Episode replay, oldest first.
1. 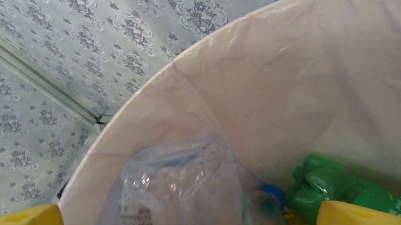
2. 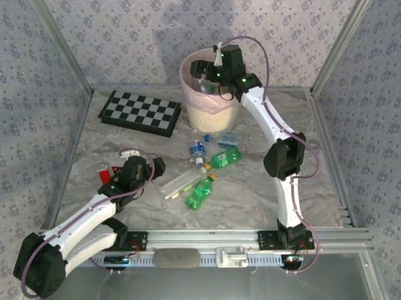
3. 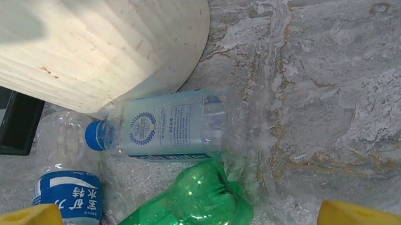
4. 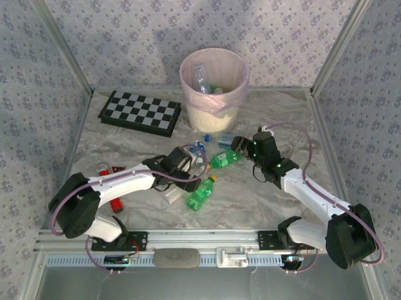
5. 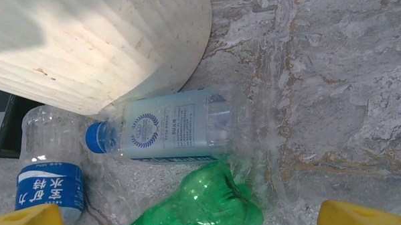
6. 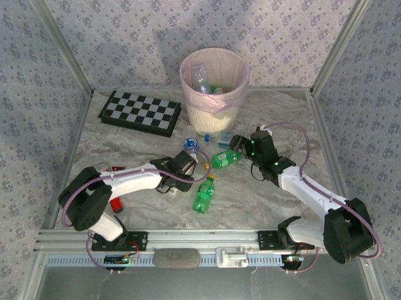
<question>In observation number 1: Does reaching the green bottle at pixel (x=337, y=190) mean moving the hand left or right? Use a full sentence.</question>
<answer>To reach the green bottle at pixel (x=337, y=190), the hand has to go right.</answer>
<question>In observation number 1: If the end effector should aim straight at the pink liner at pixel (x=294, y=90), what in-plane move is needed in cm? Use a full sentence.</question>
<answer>The lateral and vertical move bringing the gripper in line with the pink liner at pixel (x=294, y=90) is 7.9 centimetres right and 0.7 centimetres up.</answer>
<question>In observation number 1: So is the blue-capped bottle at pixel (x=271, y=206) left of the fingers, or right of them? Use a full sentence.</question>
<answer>The blue-capped bottle at pixel (x=271, y=206) lies to the gripper's right.</answer>
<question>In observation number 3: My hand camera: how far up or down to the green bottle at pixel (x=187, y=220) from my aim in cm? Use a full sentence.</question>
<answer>In the wrist camera image, the vertical offset of the green bottle at pixel (x=187, y=220) from the gripper's pointing line is 7.0 centimetres down.</answer>
